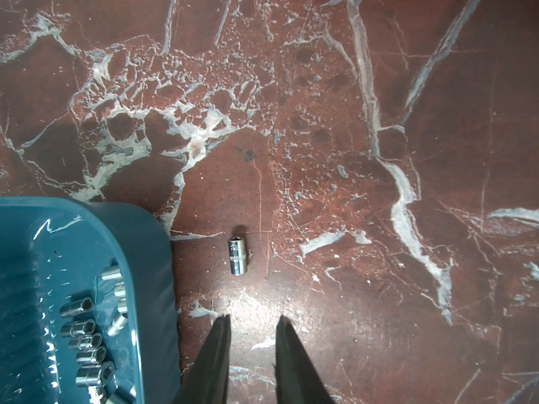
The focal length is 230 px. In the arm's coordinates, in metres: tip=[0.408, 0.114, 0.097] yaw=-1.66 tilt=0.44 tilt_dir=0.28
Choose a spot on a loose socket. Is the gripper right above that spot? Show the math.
Loose socket: at (238, 256)
Where the gripper would land: (270, 263)
Error right in the picture ~ -0.023 m
Error up in the picture ~ 0.007 m
Picture right, in the arm's axes = (cos(yaw), sin(yaw)) = (cos(-1.66), sin(-1.66)) = (-0.089, -0.996)
Picture up, in the arm's axes = (-sin(yaw), cos(yaw)) = (0.996, -0.089)
Move = error right * picture right + error up * picture up = -0.023 * (-0.089, -0.996) + 0.007 * (0.996, -0.089) = (0.009, 0.022) m
Target = tip + move = (0.408, 0.114) + (0.009, 0.022) = (0.417, 0.136) m
Length of the move = sqrt(0.009**2 + 0.022**2) = 0.024 m
Lined up (within 0.02 m)? 0.024 >= 0.02, so no
